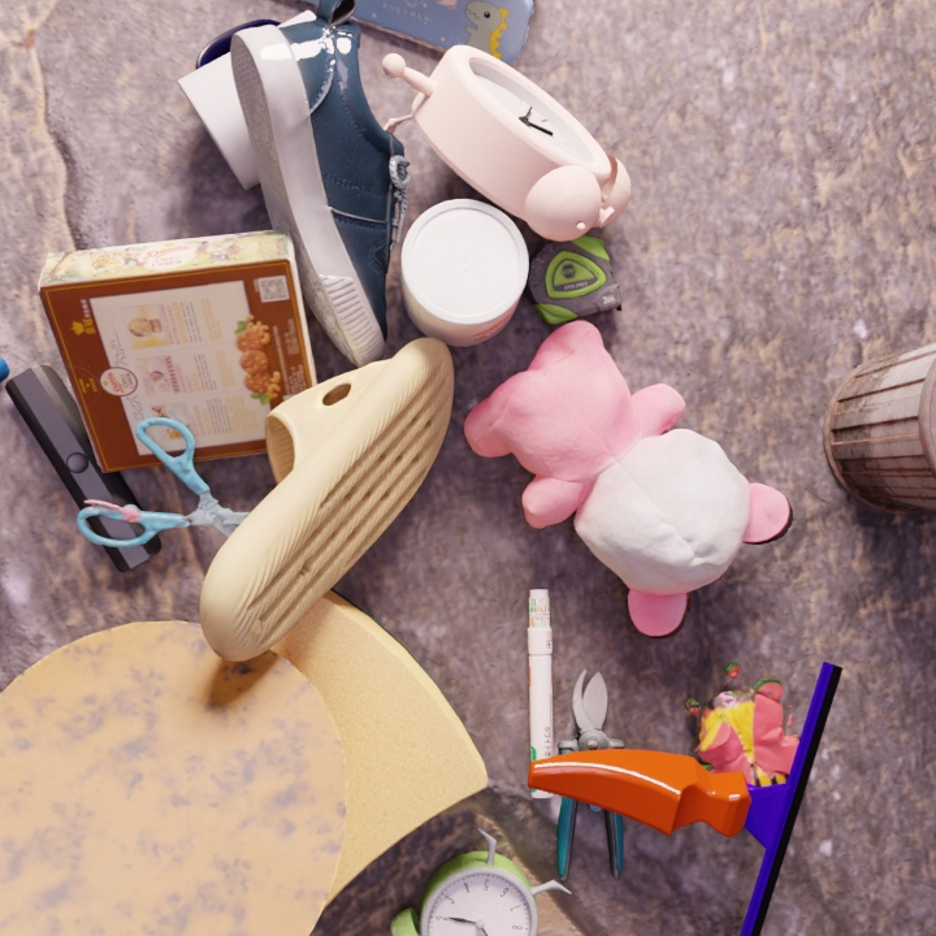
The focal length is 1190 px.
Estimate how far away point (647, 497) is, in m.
0.78
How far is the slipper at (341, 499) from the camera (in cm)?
74.8
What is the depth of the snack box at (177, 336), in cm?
75.9
